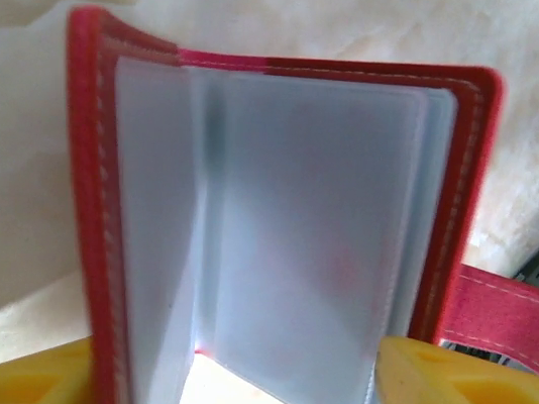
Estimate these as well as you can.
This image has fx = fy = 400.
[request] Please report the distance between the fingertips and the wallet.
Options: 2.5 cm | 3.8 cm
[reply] 3.8 cm
